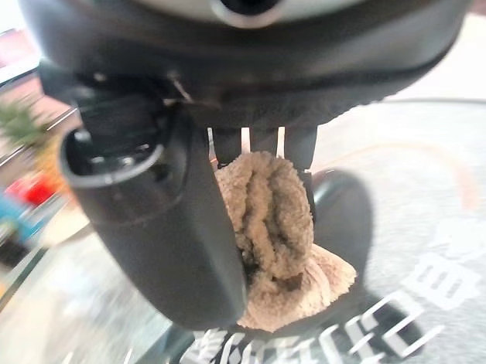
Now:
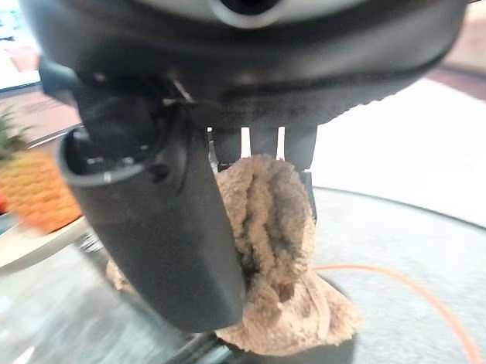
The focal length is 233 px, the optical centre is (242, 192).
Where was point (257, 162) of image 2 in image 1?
moved
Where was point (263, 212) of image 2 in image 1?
moved
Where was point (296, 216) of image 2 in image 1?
moved
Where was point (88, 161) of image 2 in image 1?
on the gripper
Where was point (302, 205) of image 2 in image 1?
moved
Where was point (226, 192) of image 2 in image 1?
moved
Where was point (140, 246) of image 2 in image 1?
on the gripper
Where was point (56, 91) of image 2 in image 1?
on the gripper
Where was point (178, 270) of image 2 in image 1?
on the gripper
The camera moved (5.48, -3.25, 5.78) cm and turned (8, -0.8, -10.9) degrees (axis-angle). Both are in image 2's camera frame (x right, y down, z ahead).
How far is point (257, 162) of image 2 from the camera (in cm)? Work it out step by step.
In image 1: it moved, so can't triangulate
Estimated depth ≈ 8.4 cm
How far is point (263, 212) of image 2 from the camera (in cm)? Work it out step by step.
In image 1: it moved, so can't triangulate
Estimated depth ≈ 8.1 cm
